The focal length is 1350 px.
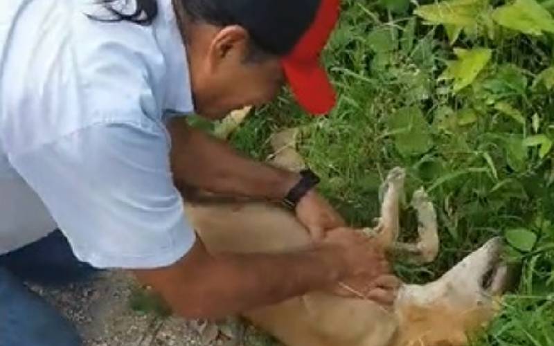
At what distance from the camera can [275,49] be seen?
7.34 feet

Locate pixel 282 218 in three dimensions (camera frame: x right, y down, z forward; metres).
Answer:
(0.01, 0.10, 2.89)

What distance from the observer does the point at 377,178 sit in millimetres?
3125

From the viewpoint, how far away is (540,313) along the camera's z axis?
9.09 ft

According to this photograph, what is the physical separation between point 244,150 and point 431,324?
31.2 inches

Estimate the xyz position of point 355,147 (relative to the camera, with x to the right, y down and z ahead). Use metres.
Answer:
(0.19, -0.06, 3.20)

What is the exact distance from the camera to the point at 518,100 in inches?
123

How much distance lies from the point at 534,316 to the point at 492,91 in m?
0.59

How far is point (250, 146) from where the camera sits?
330cm

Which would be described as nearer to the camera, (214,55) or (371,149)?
(214,55)

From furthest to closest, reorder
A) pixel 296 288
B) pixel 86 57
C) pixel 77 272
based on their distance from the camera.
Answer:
pixel 77 272
pixel 296 288
pixel 86 57

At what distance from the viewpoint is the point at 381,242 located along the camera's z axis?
2.87 metres

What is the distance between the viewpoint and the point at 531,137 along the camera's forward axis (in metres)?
2.96

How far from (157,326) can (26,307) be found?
298 mm

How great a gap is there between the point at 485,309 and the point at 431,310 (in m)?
0.12

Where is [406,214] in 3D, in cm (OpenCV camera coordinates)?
(29, 9, 300)

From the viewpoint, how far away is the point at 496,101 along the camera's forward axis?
309cm

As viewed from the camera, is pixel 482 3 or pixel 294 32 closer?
pixel 294 32

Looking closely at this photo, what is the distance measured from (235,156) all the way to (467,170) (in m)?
0.52

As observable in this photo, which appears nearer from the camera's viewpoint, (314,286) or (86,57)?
(86,57)

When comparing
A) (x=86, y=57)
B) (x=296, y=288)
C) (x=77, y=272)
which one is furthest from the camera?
(x=77, y=272)

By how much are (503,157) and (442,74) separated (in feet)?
0.95

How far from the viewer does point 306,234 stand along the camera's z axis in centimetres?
284
